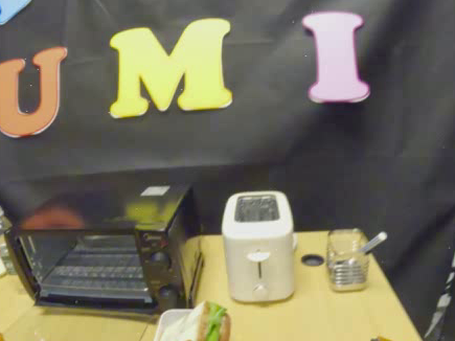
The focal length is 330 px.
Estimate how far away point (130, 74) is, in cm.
84.1
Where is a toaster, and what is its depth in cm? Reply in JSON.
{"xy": [258, 243], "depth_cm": 57.6}
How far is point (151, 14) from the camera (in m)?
0.773
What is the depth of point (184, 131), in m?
0.905
